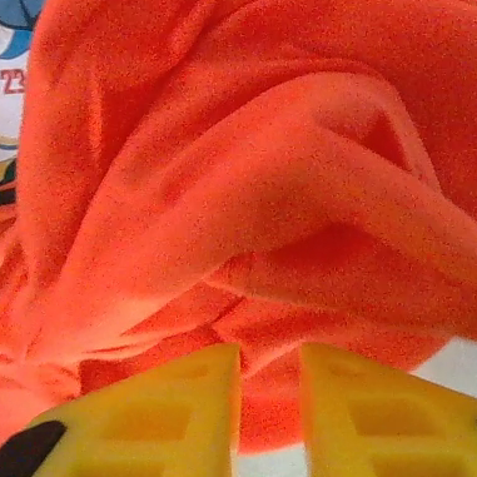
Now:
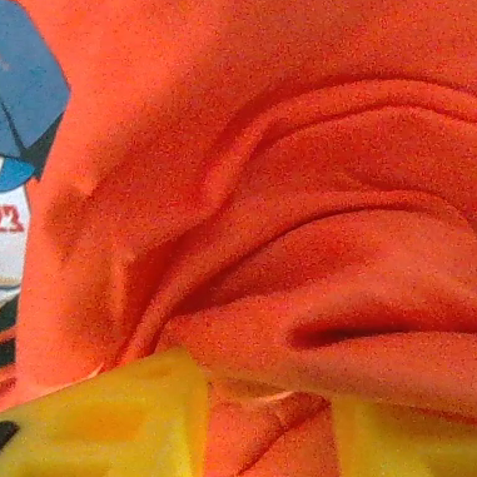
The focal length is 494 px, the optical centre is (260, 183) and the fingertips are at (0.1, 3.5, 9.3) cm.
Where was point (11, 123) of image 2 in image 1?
out of view
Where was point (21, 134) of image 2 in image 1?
[28, 7]
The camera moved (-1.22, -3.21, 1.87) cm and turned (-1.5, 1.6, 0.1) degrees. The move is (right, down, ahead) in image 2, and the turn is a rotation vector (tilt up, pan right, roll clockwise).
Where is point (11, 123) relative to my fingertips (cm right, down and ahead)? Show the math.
In image 1: out of view, so can't triangulate
Depth by eye ≈ 9.0 cm
Right of the camera = (x - centre x) * depth / focal length = (11 - 260) * 9.0 / 494 = -4.5 cm
Down from the camera = (y - centre y) * depth / focal length = (123 - 183) * 9.0 / 494 = -1.1 cm
Offset = (right, down, depth) - fingertips = (-4.5, -1.1, 9.0) - (0.1, 3.5, 9.3) = (-4.6, -4.6, -0.3) cm
If I closed now, would that point be between the fingertips? no
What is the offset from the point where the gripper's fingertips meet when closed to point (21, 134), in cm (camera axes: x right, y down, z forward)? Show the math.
In image 1: (28, 7)
Lens distortion: small
With the camera's turn undone = (28, 7) rotated by (1.5, -1.6, -0.1) degrees = (8, -10)
Disparity in y = -10 - 134 = -144 px
Pixels from centre = -10 - 183 = -193 px
Depth = (focal length * move down - pixels from centre * move ahead) / disparity = (494 * (-3.21) - (-193) * 1.87) / (-144) = (-1585.74 - (-360.91)) / (-144) = -1224.83 / (-144) = 8.5 cm
Right of the camera = (x - centre x) * depth / focal length = (21 - 260) * 8.5 / 494 = -4.1 cm
Down from the camera = (y - centre y) * depth / focal length = (134 - 183) * 8.5 / 494 = -0.8 cm
Offset = (right, down, depth) - fingertips = (-4.1, -0.8, 8.5) - (0.1, 3.5, 9.3) = (-4.2, -4.3, -0.8) cm
If I closed now, would that point be between the fingertips? no
